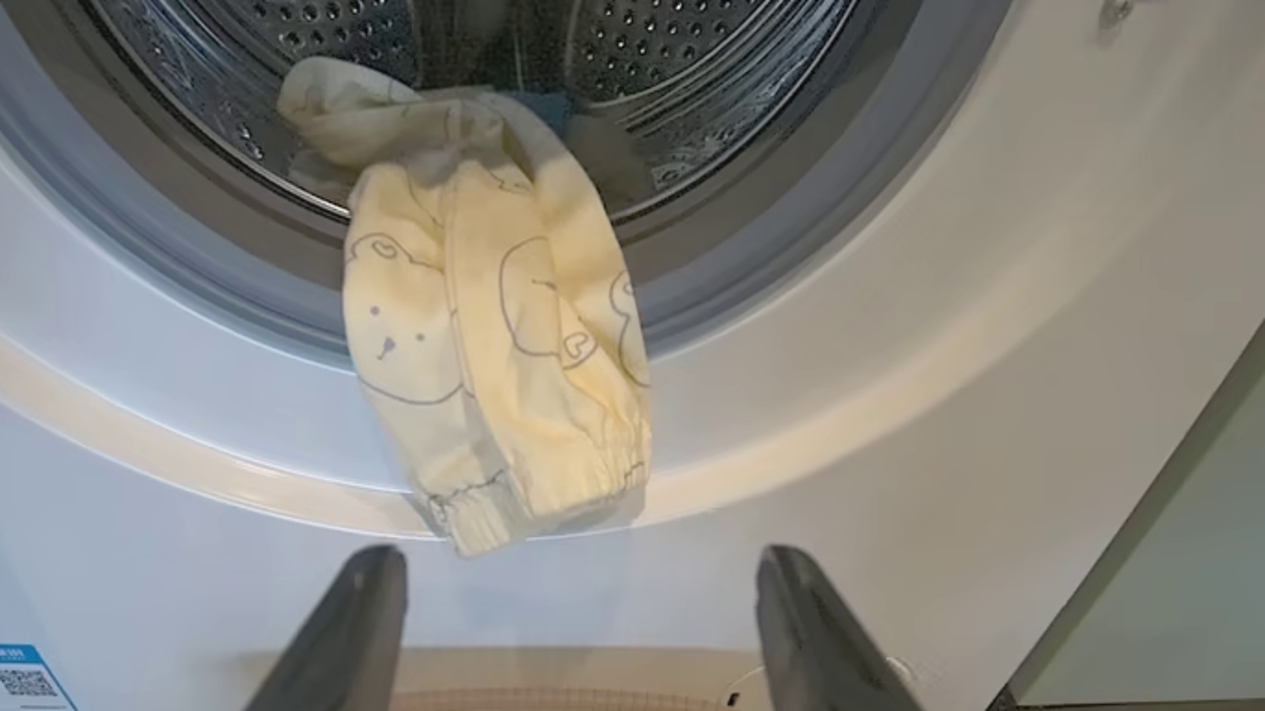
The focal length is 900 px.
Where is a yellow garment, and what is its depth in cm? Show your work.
Location: (495, 348)
Edge pixels: (346, 320), (615, 240)
Size in pixels = sqrt((615 - 346)^2 + (320 - 240)^2) = 281 px
Physical size ≈ 10.7 cm
Depth = focal length * physical size / size in pixels = 900 * 10.7 / 281 = 34.3 cm
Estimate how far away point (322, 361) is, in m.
0.35
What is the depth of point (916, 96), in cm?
28.6
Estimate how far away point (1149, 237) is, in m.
0.30
